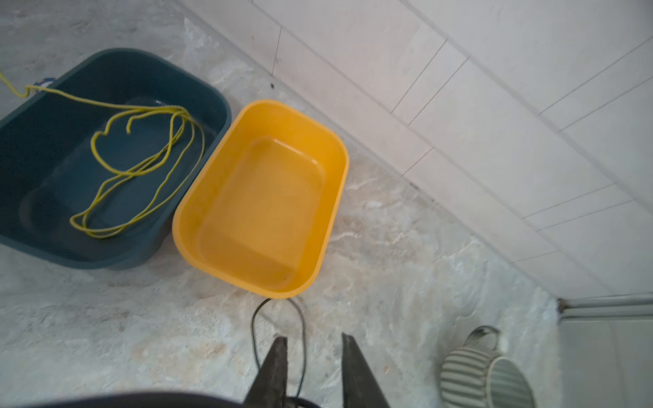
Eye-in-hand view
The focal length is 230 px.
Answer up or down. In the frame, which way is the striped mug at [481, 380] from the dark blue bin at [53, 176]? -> down
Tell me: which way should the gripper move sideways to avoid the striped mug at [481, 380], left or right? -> left
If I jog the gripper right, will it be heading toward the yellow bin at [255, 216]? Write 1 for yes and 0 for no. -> 0
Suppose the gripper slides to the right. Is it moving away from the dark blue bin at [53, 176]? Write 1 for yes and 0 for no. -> 1
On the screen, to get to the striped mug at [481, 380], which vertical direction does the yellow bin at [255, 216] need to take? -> down
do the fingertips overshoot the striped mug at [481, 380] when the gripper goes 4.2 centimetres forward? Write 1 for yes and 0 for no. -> 0
